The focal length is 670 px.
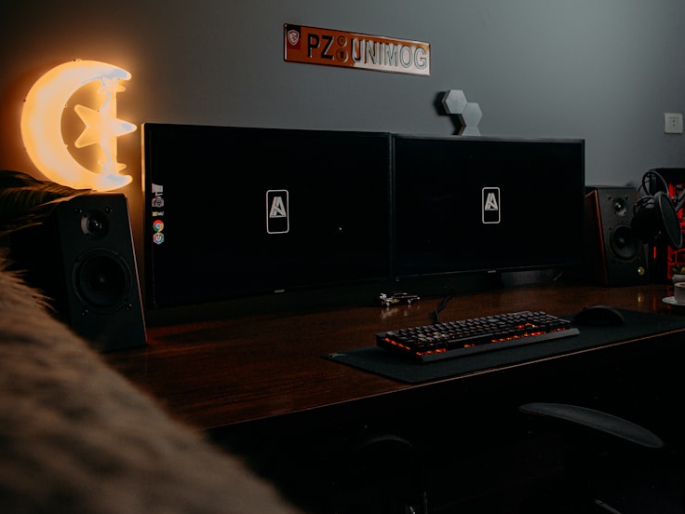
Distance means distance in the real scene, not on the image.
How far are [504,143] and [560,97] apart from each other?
0.60 meters

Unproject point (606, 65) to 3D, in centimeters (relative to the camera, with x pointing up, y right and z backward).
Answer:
(74, 101, -247)

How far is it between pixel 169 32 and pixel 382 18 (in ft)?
2.09

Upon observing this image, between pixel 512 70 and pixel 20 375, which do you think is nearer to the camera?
pixel 20 375

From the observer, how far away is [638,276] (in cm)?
213

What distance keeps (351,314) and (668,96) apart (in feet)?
6.05

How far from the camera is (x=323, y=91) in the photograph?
189 centimetres

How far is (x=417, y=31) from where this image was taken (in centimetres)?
203

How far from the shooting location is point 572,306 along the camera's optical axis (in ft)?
5.67

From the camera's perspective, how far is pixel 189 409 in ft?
3.17

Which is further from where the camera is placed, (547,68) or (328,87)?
(547,68)

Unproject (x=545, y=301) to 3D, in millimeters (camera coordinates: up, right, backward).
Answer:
(-124, 571, -1830)

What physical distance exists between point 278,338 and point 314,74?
31.8 inches

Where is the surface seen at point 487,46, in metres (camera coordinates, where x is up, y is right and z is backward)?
(0.70, 0.48, -2.17)

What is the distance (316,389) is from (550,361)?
1.46ft

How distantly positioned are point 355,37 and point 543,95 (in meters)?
0.77

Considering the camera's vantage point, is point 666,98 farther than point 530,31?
Yes

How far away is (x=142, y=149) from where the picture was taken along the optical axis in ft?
4.78

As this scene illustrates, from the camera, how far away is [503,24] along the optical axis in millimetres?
2197

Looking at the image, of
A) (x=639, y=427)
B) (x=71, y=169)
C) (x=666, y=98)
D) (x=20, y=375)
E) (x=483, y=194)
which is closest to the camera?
(x=20, y=375)

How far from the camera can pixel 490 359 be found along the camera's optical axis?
1188mm

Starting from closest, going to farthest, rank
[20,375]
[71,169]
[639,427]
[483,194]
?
[20,375] → [639,427] → [71,169] → [483,194]

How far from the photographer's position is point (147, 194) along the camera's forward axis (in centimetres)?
142
